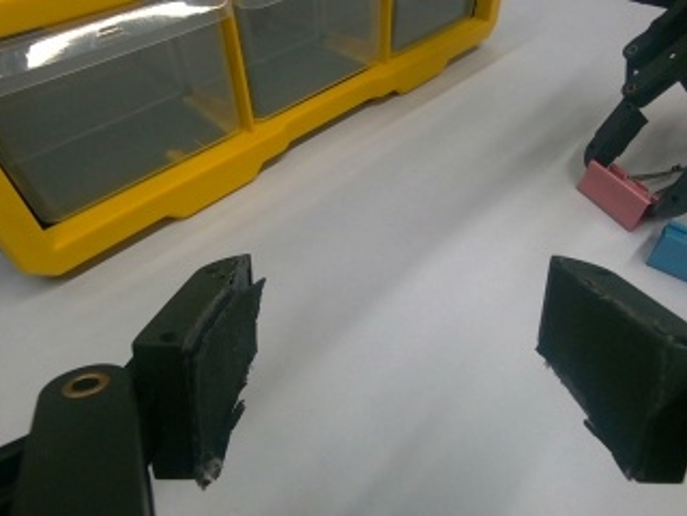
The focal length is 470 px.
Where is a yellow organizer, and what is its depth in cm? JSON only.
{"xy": [101, 110], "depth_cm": 20.8}
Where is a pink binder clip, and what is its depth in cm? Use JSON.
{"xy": [612, 190], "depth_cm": 25.8}
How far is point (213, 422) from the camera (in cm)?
7.5
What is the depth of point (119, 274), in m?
0.235
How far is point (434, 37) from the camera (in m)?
0.365
